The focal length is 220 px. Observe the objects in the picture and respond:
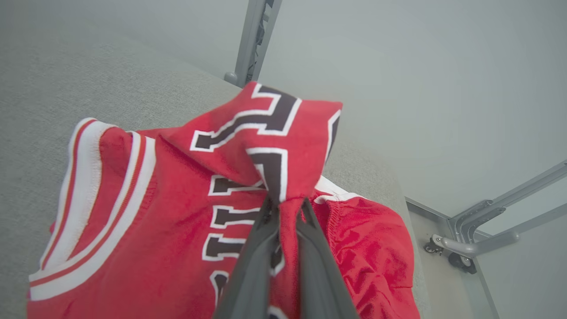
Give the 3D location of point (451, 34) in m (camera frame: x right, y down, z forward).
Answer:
(0.386, -0.327, 0.481)

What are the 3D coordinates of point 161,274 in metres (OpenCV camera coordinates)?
(-0.062, 0.049, 0.110)

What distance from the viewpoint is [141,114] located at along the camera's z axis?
25.3 cm

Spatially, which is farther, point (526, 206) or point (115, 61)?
point (526, 206)

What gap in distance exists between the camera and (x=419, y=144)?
685mm

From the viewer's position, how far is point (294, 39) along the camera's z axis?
1.819 feet

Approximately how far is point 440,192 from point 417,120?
339mm

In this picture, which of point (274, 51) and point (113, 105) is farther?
point (274, 51)

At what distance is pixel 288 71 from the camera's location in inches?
24.17

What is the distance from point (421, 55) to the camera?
1.711ft

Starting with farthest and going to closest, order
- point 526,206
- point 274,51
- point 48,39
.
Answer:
point 526,206 > point 274,51 > point 48,39

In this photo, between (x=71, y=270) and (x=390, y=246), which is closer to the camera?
(x=71, y=270)

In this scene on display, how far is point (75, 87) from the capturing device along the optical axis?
0.24 m

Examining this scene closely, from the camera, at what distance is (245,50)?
59.1 cm

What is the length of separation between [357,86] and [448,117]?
278mm

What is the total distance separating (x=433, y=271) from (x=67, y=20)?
46.38 inches

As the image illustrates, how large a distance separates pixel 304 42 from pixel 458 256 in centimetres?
95.0

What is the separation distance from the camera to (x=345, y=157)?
367 millimetres

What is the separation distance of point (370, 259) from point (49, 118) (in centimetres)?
34.9

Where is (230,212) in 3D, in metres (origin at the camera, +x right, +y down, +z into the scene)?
(-0.028, 0.018, 0.115)

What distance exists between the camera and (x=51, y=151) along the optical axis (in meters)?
0.19

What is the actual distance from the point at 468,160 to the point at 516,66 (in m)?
0.29

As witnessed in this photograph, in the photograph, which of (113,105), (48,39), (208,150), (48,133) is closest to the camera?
(208,150)
